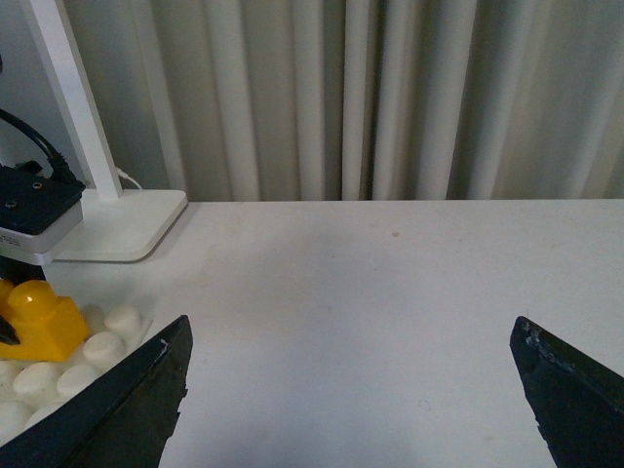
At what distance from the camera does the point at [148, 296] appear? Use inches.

About 15.1 in.

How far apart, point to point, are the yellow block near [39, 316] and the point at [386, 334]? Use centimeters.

About 26.3 cm.

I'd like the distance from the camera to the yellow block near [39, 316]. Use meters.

About 0.260 m.

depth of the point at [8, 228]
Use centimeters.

About 21.5 cm.

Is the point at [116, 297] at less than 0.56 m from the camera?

Yes.

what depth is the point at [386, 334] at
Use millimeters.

About 338 mm.

